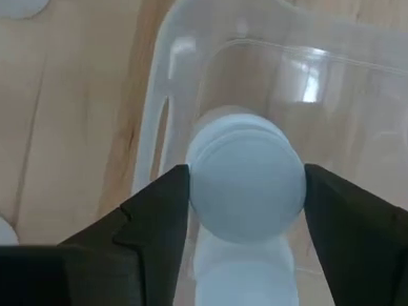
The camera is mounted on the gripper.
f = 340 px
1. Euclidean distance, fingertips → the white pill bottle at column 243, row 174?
0.6 cm.
